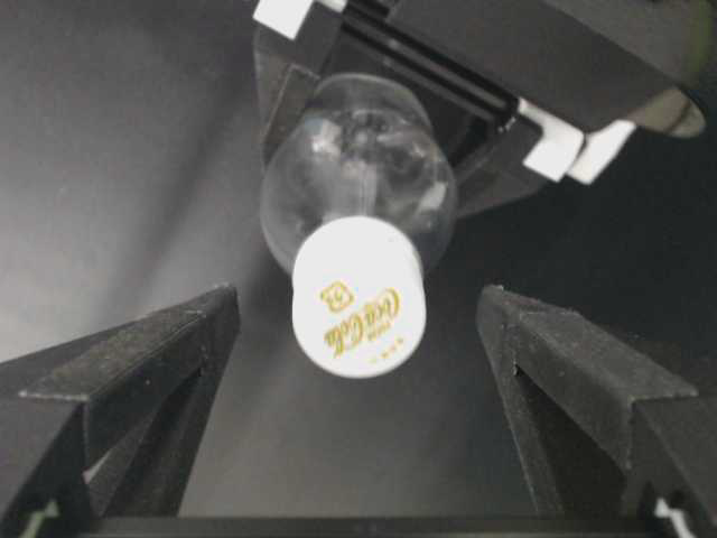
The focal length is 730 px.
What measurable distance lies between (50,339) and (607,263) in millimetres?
299

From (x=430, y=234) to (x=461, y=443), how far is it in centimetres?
20.9

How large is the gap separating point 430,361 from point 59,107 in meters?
0.23

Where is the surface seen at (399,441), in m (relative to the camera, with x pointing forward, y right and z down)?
(0.416, 0.026, 0.092)

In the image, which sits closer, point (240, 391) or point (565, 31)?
point (565, 31)

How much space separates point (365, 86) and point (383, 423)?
0.20 metres

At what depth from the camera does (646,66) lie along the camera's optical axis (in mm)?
156

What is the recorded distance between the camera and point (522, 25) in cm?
16.0

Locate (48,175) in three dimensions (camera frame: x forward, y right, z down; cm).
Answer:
(36.3, -15.2, -5.2)

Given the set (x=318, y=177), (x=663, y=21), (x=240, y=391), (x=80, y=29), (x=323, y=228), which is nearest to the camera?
(x=663, y=21)

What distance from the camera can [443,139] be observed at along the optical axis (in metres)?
0.34

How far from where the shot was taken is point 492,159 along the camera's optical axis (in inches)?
10.91

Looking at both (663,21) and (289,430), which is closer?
(663,21)

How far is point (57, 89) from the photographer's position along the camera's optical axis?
1.143 ft

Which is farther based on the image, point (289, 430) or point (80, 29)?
point (289, 430)

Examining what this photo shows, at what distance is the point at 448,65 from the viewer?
0.875 feet

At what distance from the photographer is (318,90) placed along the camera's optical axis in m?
0.30

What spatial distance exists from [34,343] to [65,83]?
0.466 feet

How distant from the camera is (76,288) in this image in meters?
0.38

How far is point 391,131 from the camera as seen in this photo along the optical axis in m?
0.24

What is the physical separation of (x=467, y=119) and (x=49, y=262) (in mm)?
225

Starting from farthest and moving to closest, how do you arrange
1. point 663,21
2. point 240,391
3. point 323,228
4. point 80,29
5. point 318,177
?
1. point 240,391
2. point 80,29
3. point 318,177
4. point 323,228
5. point 663,21

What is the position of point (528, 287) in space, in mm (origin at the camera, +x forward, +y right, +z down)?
(382, 91, 4)
